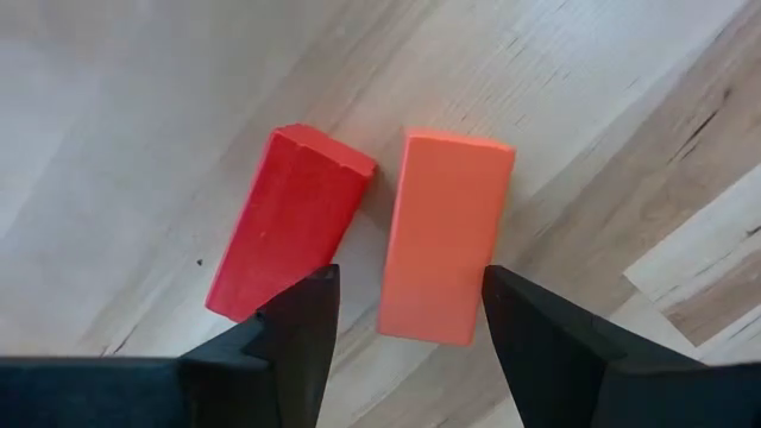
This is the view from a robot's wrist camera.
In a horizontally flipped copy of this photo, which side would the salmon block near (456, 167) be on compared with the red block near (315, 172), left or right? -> left
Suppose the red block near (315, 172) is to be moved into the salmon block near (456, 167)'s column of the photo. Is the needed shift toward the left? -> no
